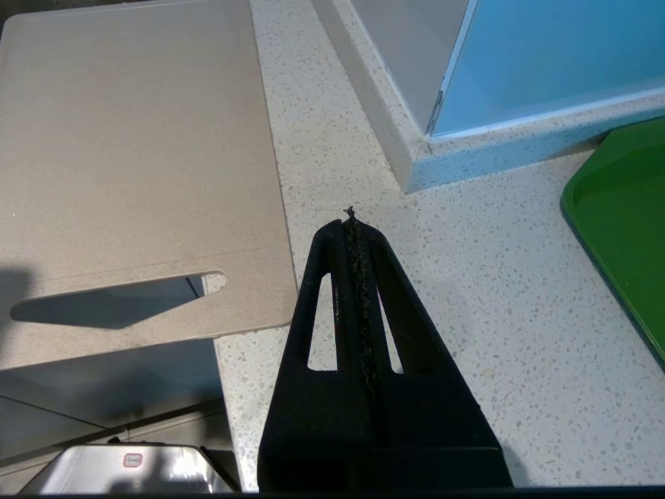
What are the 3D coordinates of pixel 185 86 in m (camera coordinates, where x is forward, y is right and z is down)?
(0.417, -0.140, -0.156)

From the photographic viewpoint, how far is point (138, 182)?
36.3 centimetres

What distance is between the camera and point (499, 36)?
27.7 cm

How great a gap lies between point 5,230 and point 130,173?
0.106 m

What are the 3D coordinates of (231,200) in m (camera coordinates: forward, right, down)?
(0.358, -0.083, -0.040)

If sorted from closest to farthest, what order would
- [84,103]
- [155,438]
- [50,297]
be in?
1. [50,297]
2. [84,103]
3. [155,438]

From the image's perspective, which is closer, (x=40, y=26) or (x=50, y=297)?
(x=50, y=297)

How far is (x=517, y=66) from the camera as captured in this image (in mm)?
304

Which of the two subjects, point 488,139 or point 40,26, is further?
point 40,26

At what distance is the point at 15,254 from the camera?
328mm

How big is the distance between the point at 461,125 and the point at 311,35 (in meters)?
0.212

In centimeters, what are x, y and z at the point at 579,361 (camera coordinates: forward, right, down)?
(31.2, 16.7, 7.6)

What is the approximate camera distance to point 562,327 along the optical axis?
323mm

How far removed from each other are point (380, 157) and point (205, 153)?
151 millimetres

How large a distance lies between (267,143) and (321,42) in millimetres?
144

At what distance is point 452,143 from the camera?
1.126 ft

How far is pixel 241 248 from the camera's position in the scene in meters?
0.338

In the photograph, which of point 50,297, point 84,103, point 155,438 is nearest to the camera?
point 50,297

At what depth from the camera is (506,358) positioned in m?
0.311

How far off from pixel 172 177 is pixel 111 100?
0.115 metres

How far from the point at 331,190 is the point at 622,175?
241 mm

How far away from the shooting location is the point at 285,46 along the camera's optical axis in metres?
0.451

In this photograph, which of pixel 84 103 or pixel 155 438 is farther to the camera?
pixel 155 438
